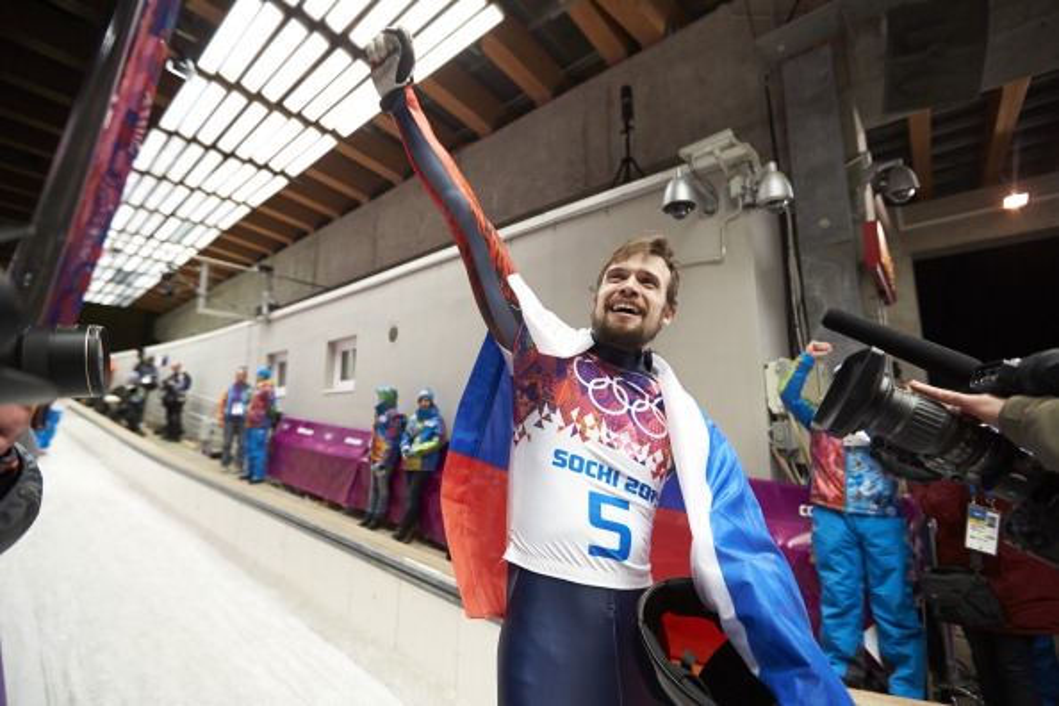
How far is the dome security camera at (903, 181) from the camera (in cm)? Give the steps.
Opposite edges: (899, 162), (899, 205)
True size: about 31.4 cm
Apparent size = 205 - 162 = 43 px
Focal length: about 470 px
Depth = focal length * true size / apparent size = 470 * 31.4 / 43 = 343.2 cm
